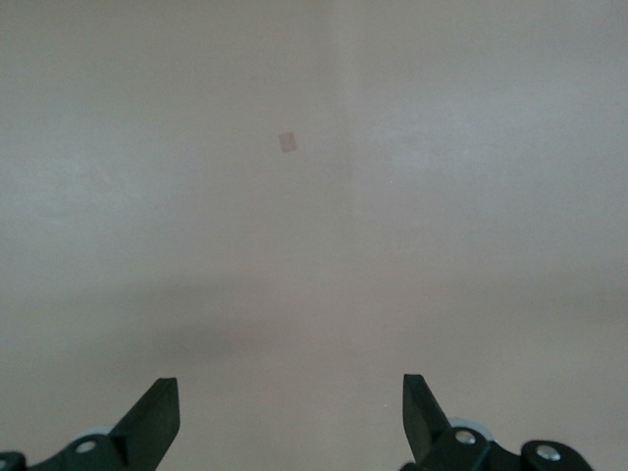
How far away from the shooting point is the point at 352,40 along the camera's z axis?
0.59 meters

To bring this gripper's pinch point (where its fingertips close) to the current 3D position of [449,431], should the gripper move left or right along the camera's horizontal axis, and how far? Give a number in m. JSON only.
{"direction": "right", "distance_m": 0.048}

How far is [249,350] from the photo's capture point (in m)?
0.64

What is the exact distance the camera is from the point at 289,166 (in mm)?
607

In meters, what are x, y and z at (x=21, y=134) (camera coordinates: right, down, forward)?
(-0.466, -0.165, 0.594)

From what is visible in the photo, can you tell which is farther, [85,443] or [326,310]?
[326,310]

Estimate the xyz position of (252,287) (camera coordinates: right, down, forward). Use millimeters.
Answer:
(-106, 78, 627)

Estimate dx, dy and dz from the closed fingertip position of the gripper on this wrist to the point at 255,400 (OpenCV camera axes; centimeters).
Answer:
(-9.5, 21.3, 48.3)

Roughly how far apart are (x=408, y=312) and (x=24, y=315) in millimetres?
639

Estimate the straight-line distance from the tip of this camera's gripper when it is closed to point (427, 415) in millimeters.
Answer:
65

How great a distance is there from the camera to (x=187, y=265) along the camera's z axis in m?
0.62

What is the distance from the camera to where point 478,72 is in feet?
1.95

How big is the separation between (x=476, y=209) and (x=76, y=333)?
69.3 centimetres

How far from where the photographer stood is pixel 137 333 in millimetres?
631

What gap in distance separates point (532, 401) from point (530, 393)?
0.01 meters

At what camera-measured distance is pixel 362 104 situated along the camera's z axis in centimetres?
59.8

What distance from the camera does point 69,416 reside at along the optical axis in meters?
0.64

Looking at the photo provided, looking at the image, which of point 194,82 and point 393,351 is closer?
point 194,82

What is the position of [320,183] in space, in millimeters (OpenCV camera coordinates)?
(5, -89, 611)

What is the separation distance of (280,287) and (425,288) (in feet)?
0.79

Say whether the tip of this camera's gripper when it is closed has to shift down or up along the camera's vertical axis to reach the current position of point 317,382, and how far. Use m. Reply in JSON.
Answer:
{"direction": "down", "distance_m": 0.180}

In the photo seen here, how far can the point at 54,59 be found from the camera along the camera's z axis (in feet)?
1.91

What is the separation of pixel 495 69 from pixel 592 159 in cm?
21.7

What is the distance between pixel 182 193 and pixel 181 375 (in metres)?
0.30
